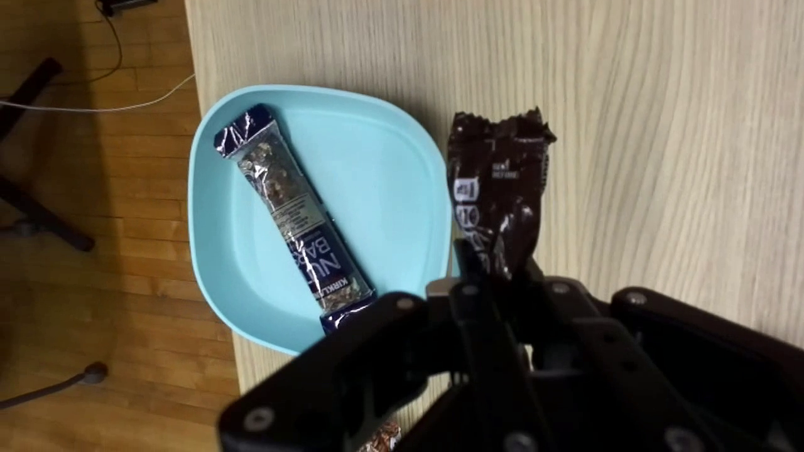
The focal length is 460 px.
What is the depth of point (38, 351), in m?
1.652
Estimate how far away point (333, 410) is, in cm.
8.7
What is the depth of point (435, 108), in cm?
29.9
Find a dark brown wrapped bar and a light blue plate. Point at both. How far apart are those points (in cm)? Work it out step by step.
Dark brown wrapped bar: at (499, 182), depth ≈ 13.5 cm
Light blue plate: at (370, 182), depth ≈ 31.5 cm
Difference across the image ≈ 5.4 cm
Depth difference = 31.5 - 13.5 = 18.0 cm
Total distance = √(difference across the image² + depth difference²) = √(5.4² + 18.0²) = 18.8 cm
